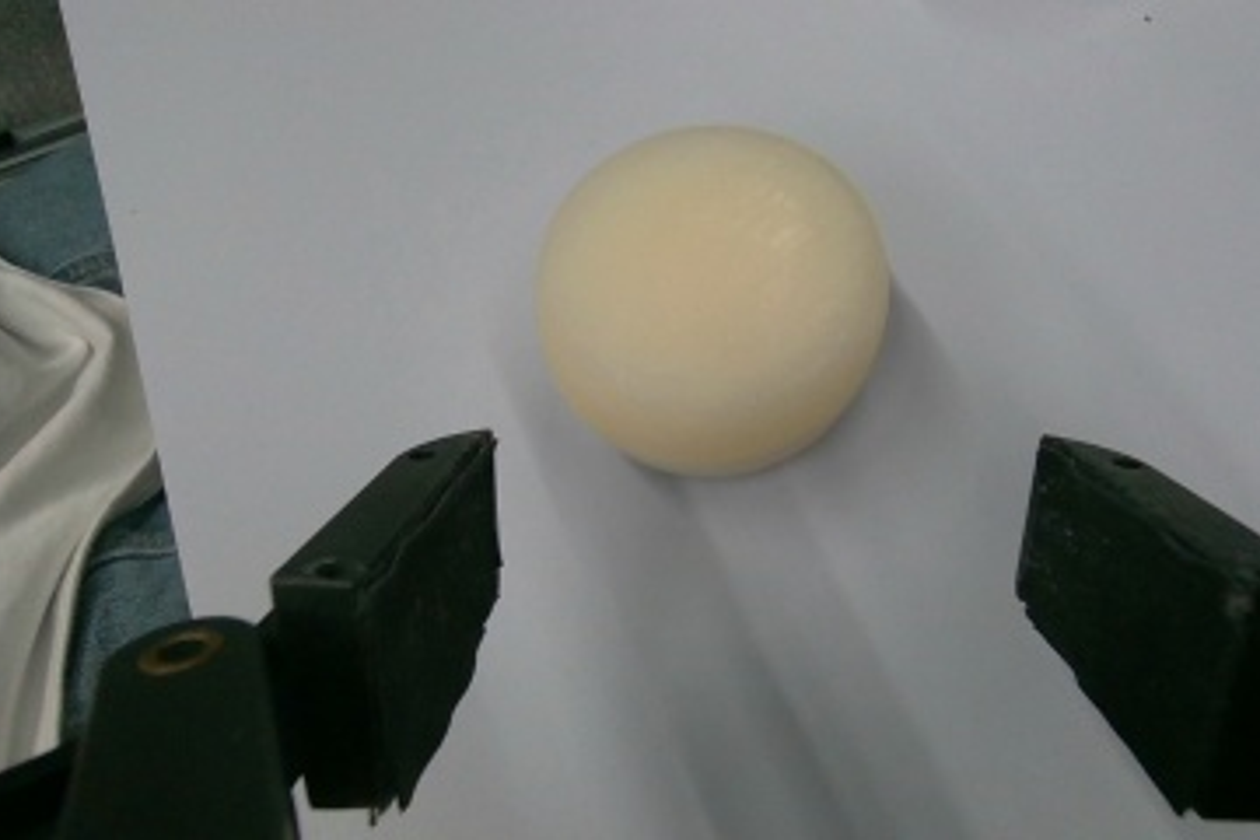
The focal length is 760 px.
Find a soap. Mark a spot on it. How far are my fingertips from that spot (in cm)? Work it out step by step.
Where the fingertips would meet: pixel (745, 463), depth ≈ 11.2 cm
Soap: pixel (715, 295), depth ≈ 12.6 cm
Forward = object depth - fingertip depth = 12.6 - 11.2 = 1.4 cm
Right of the fingertips ≈ -0.4 cm
Down from the fingertips ≈ -2.7 cm
Total distance = √(forward² + right² + down²) = √(1.4² + (-0.4)² + (-2.7)²) = 3.1 cm
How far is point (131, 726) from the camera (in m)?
0.05
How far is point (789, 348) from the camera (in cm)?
12.6
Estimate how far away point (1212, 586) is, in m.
0.07
